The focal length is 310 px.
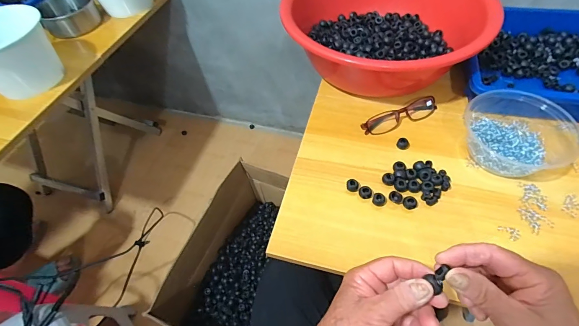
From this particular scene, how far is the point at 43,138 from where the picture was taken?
98.6 cm

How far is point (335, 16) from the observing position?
64.3 cm

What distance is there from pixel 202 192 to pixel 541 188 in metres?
0.877

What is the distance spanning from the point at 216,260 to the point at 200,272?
0.049 meters

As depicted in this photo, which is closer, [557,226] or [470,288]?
[470,288]

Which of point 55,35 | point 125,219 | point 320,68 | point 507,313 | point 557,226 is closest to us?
point 507,313

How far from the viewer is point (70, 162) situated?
3.584 ft

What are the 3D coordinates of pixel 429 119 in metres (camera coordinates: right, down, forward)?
(0.228, -0.071, 0.504)

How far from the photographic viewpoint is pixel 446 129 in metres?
0.490

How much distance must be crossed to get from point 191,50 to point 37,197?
0.692 meters

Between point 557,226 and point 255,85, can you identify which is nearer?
point 557,226

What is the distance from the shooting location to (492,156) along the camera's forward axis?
1.414ft

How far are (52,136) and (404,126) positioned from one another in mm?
1091

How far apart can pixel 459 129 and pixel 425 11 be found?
28.2 centimetres

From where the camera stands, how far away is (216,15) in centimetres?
85.0

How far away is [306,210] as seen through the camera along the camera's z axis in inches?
16.63

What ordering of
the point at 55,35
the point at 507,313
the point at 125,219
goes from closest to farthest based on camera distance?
the point at 507,313 → the point at 55,35 → the point at 125,219

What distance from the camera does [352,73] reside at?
529 mm

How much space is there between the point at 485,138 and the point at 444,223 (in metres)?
0.148

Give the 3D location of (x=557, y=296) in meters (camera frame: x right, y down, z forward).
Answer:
(0.193, 0.096, 0.223)

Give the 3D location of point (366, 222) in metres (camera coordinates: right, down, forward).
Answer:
(0.104, 0.081, 0.420)

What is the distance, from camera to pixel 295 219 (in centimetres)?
41.4

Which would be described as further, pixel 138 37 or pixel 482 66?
pixel 138 37
